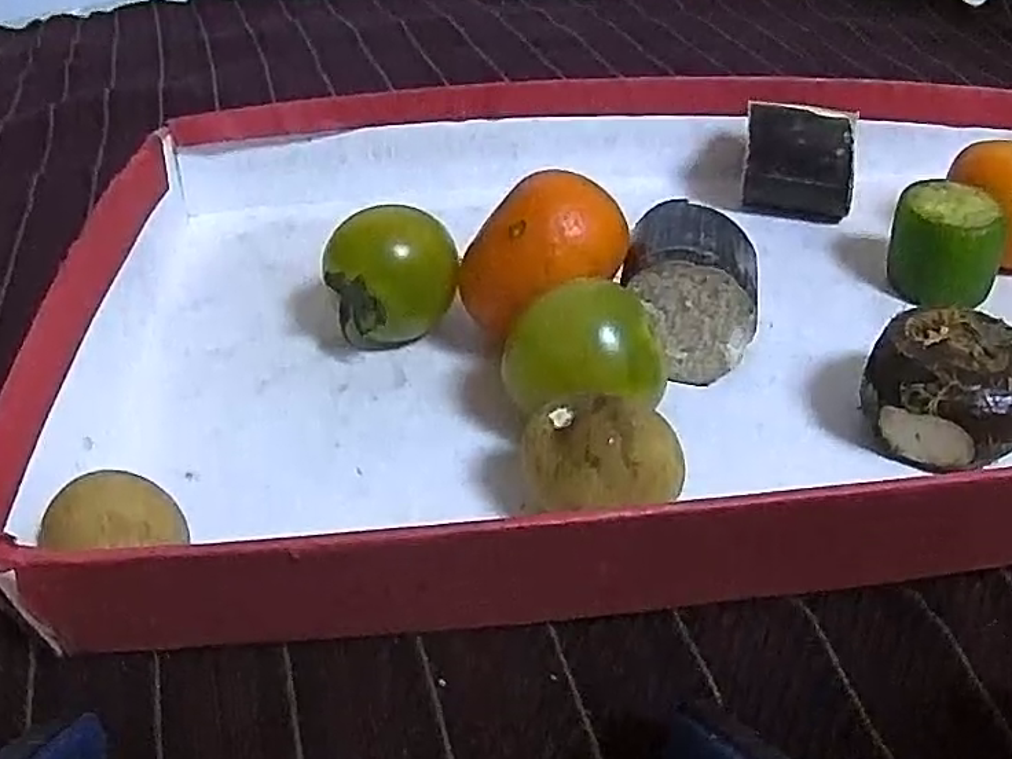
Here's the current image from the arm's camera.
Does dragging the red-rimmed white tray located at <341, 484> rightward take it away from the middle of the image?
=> No.
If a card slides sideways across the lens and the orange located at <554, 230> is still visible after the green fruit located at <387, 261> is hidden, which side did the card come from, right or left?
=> Left.
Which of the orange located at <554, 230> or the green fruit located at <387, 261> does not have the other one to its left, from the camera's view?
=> The green fruit.
